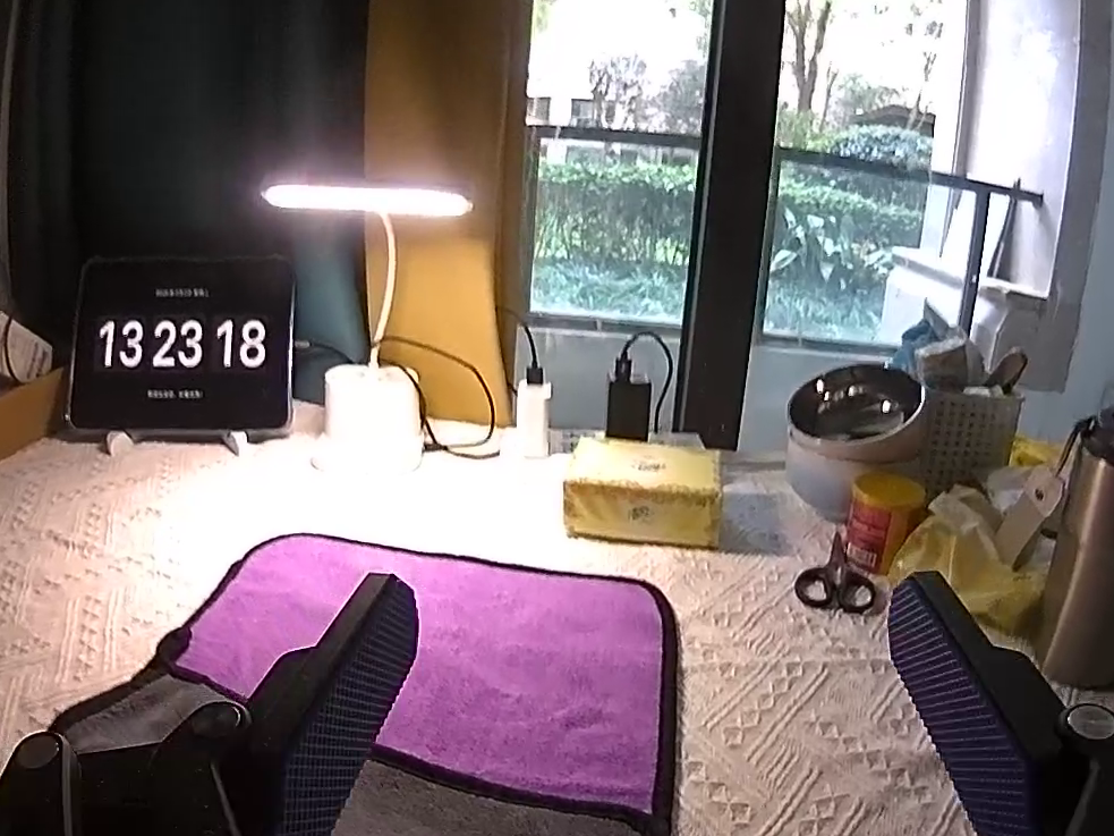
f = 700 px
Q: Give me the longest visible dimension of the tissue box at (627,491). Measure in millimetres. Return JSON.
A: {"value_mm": 118}
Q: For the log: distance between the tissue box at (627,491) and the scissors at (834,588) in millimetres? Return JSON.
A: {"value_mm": 169}
